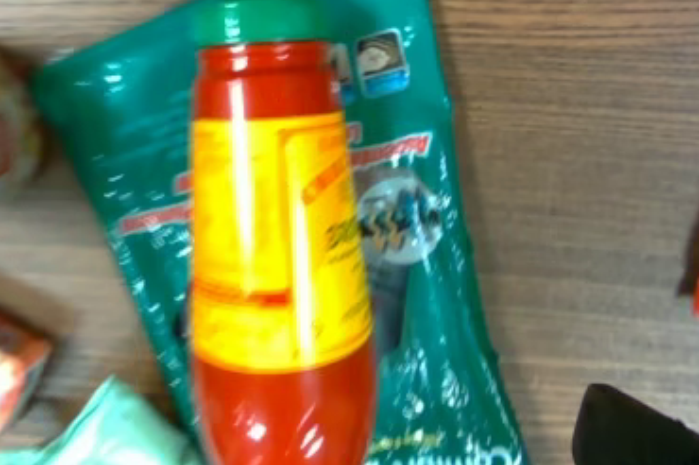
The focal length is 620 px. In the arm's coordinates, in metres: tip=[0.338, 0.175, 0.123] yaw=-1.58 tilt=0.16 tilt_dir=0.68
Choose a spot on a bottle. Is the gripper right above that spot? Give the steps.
Bottle: at (278, 314)
Going straight down, the gripper lands at: (310, 227)
Offset right in the picture ≈ -0.008 m
Offset up in the picture ≈ -0.025 m
Picture right, in the arm's axes = (cos(yaw), sin(yaw)) = (cos(-1.58), sin(-1.58)) = (-0.009, -1.000)
Picture up, in the arm's axes = (-sin(yaw), cos(yaw)) = (1.000, -0.009)
Move = offset right × picture right + offset up × picture up = -0.008 × (-0.009, -1.000) + (-0.025) × (1.000, -0.009) = (-0.025, 0.008) m
New position = tip + move = (0.338, 0.175) + (-0.025, 0.008) = (0.313, 0.183) m
Length of the move = √((-0.025)² + 0.008²) = 0.026 m
Lined up (within 0.02 m)? 0.026 ≥ 0.02, so no
